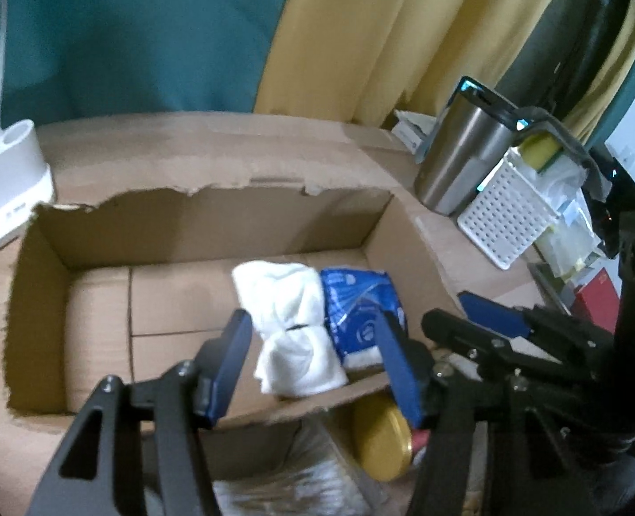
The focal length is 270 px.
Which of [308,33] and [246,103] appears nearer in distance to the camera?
[308,33]

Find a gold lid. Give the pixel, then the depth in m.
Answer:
(382, 441), 0.114 m

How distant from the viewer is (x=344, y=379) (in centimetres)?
14.4

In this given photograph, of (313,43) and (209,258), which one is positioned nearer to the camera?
(209,258)

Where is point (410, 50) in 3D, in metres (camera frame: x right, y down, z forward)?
(0.155, -0.337, 0.331)

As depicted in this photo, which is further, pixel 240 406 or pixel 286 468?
pixel 240 406

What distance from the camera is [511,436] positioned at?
50mm

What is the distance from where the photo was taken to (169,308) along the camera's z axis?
16.0 centimetres

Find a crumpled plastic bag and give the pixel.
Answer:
[291, 485]

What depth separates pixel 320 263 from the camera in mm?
221

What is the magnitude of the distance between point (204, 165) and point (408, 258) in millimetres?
221

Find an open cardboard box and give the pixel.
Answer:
(207,224)

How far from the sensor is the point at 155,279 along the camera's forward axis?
16.7 cm

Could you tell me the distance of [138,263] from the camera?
0.536ft

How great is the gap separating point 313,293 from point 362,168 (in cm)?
23.0

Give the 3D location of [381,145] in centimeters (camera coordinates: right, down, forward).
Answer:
(10.4, -18.2, 40.6)

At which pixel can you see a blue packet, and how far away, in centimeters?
(358, 312), 17.8 centimeters

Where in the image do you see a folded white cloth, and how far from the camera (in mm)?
(296, 317), 156 mm

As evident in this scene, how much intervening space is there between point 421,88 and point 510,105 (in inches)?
10.15

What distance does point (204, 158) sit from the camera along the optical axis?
0.874ft

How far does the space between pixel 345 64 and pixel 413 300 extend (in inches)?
13.01

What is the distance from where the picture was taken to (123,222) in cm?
13.4
